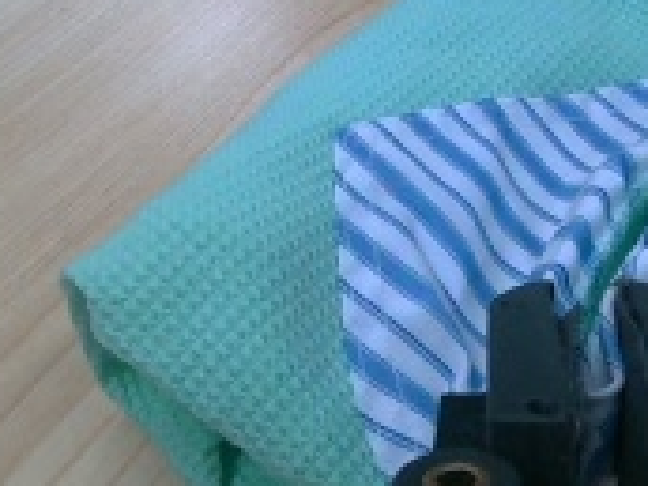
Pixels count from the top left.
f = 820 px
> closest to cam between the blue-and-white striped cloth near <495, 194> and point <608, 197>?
point <608, 197>
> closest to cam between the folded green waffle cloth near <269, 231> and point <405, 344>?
point <405, 344>
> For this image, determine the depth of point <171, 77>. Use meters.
0.226
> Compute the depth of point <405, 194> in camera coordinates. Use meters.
0.146
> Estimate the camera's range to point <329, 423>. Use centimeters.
13.1
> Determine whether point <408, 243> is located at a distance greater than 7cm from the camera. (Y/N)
Y
